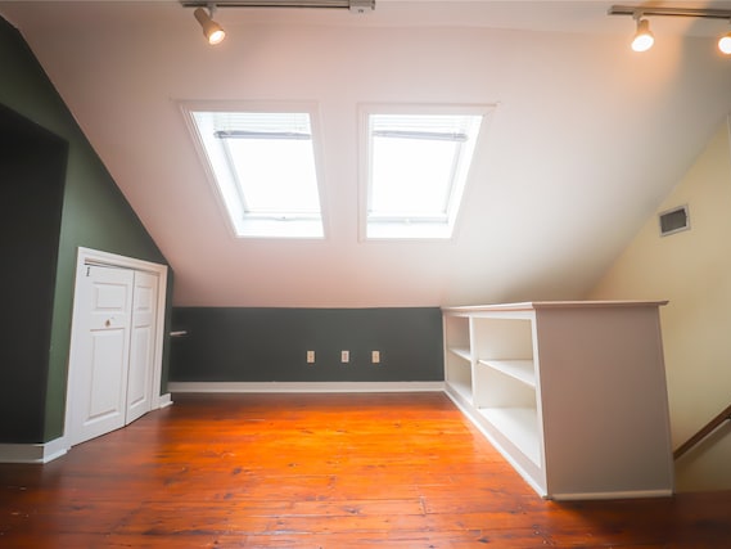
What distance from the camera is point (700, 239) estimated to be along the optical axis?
7.60 ft

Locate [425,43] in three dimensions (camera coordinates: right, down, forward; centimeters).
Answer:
(31, -118, 176)

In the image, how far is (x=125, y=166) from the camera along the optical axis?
7.63 feet

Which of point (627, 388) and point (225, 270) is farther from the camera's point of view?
point (225, 270)

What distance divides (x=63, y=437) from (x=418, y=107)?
285 cm

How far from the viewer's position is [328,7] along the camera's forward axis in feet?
5.09

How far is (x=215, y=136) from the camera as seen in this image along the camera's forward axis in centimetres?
232

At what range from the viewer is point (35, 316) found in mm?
1961

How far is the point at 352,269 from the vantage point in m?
3.12

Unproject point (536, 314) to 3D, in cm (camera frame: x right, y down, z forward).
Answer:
(80, 19, 161)

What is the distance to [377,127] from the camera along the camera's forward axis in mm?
2383

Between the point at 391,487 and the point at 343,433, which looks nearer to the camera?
the point at 391,487

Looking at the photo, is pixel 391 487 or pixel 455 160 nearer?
pixel 391 487

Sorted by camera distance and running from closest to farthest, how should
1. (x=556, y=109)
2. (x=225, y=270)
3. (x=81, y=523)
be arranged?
(x=81, y=523) → (x=556, y=109) → (x=225, y=270)

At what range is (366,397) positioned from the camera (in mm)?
3310

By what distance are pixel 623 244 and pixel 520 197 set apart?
4.06 feet

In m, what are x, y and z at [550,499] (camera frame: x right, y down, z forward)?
(0.82, 1.00, 1.54)

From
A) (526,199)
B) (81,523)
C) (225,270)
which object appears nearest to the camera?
(81,523)

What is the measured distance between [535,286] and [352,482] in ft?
8.45

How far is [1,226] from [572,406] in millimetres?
3187

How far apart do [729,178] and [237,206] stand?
332 centimetres

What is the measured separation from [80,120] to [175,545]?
7.66ft

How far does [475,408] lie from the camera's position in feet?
8.36
